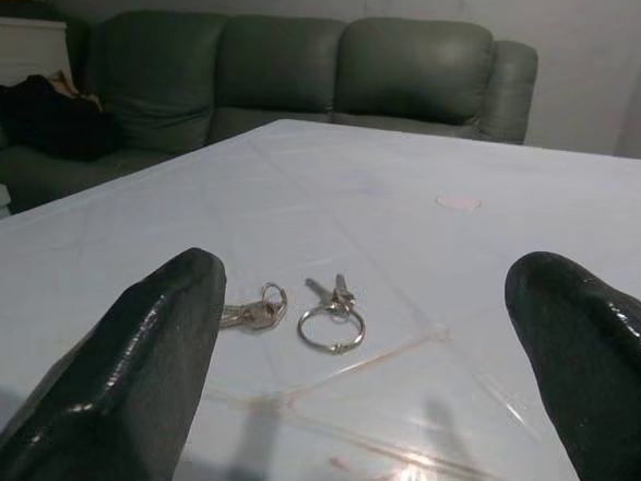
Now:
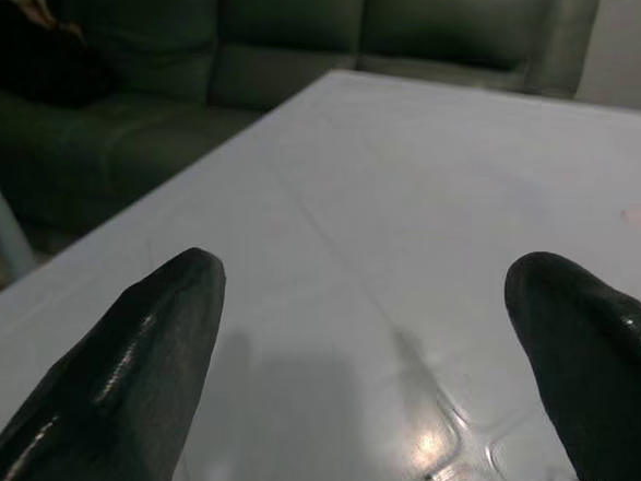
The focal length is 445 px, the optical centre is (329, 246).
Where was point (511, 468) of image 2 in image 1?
[246, 289]
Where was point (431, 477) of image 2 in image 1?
hidden
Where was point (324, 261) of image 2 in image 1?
[196, 214]
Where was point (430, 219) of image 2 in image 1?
[288, 197]
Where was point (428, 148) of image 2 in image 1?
[321, 163]
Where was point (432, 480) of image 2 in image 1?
hidden
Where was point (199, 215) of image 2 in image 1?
[124, 192]
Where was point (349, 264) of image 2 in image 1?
[212, 215]
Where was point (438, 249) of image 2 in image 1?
[280, 211]
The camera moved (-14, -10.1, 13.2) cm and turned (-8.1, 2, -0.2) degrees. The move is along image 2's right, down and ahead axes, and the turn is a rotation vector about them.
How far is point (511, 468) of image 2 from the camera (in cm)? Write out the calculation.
In image 1: (246, 289)
Lens distortion: small
Corrected for the turn = (246, 289) rotated by (8.1, -2, 0.2) degrees = (230, 226)
Shift in x = 230 - 511 = -281 px
Pixels from centre = 230 - 329 = -99 px
Depth = (focal length * move right - pixels from centre * move ahead) / shift = (445 * (-14) - (-99) * 13.2) / (-281) = (-6230 - (-1306.8)) / (-281) = -4923.2 / (-281) = 17.5 cm
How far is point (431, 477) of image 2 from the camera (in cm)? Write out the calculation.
In image 1: hidden, so can't triangulate
Depth by eye ~ 16.9 cm
